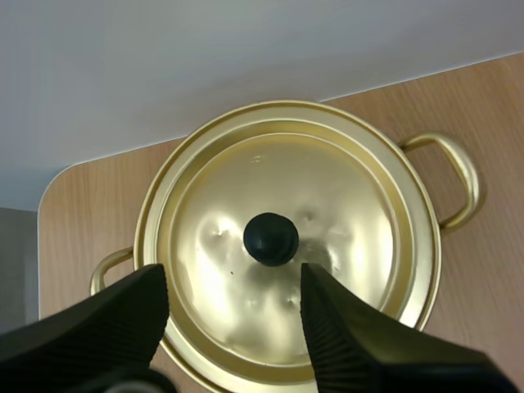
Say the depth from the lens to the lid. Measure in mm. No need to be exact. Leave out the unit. 190
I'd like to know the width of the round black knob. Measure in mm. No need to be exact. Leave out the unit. 29
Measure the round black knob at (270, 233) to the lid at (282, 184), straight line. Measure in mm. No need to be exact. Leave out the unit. 43
